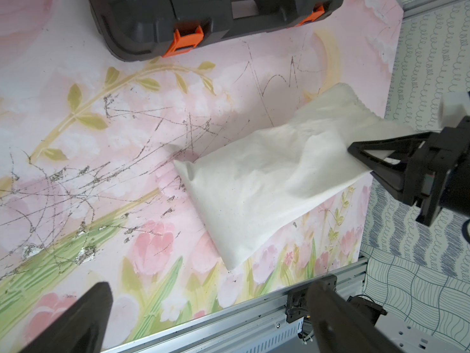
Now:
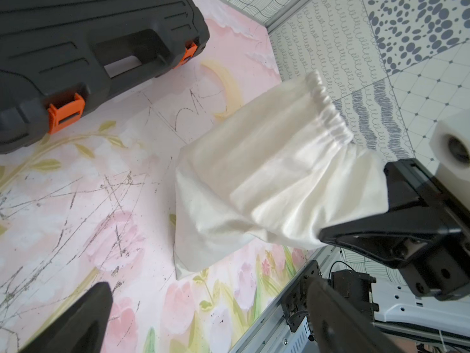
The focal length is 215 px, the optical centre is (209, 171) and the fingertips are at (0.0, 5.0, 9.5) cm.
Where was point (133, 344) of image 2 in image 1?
[165, 260]
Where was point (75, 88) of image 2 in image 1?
[201, 21]
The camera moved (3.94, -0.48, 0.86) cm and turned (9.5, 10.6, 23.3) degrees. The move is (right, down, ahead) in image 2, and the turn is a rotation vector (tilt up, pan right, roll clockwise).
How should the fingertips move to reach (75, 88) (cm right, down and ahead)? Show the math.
Match in image 1: (201, 21)
Lens distortion: small, but non-square pixels can throw off triangulation
Depth ≈ 21.5 cm
Right of the camera ≈ -13.5 cm
Down from the camera ≈ -7.7 cm
From the fingertips = (right, down, depth) − fingertips = (-13.5, -7.7, 21.5) − (0.0, 5.0, 9.5) = (-13.5, -12.7, 12.0) cm
Between the fingers? no
